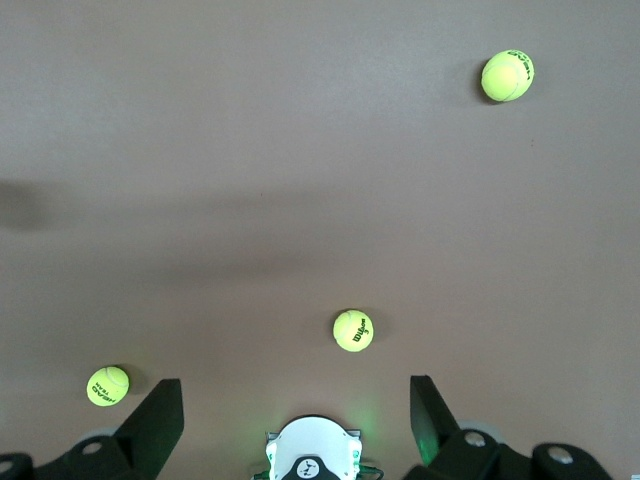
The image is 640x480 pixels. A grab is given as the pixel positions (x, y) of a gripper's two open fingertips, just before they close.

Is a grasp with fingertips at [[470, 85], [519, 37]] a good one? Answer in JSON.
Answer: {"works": false, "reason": "slips"}

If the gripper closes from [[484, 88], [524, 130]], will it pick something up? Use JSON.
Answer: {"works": false, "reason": "slips"}

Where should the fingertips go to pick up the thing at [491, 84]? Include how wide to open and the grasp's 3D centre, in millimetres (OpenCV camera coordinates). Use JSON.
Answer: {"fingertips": [[500, 44], [508, 107]], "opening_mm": 86, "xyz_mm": [259, -234, 545]}

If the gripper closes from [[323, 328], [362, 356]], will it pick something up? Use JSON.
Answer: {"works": false, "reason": "slips"}

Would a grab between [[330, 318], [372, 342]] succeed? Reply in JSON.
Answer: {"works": true}

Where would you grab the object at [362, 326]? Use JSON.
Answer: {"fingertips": [[328, 331], [378, 326]]}

